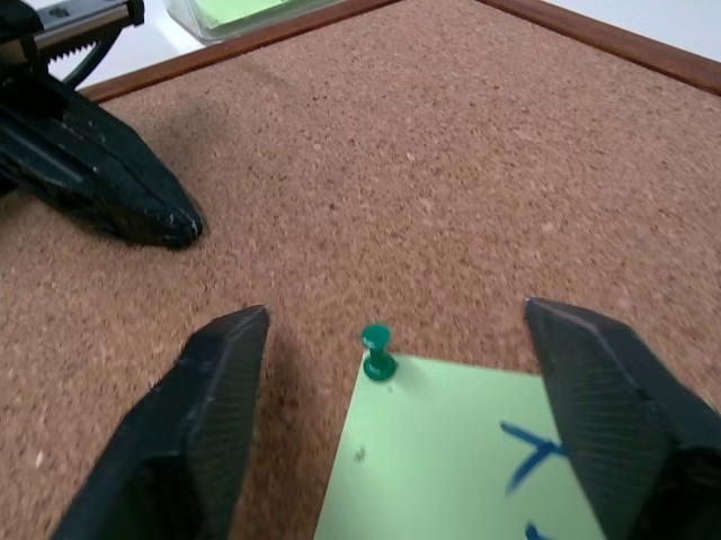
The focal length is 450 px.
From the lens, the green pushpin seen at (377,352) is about 0.097 meters away.
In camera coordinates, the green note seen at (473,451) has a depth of 0.090 meters.
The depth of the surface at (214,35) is 0.263 meters.
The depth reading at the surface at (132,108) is 0.202 meters.
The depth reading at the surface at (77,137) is 0.132 meters.
